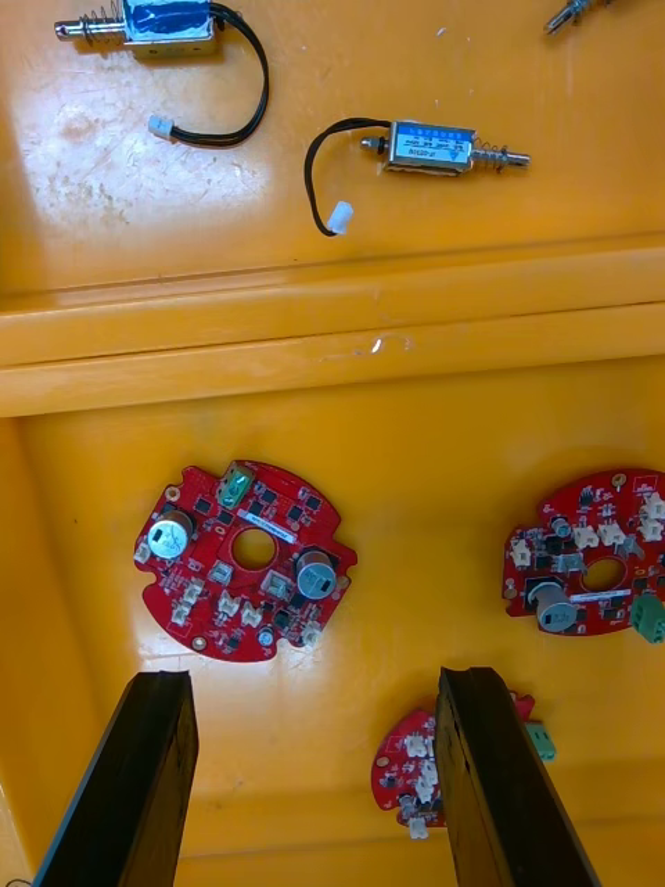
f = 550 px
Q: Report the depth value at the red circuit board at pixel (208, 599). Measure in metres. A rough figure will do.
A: 0.24 m.
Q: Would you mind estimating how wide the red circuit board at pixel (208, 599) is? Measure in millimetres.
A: 92 mm.
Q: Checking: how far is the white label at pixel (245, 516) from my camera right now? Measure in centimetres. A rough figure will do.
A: 23 cm.
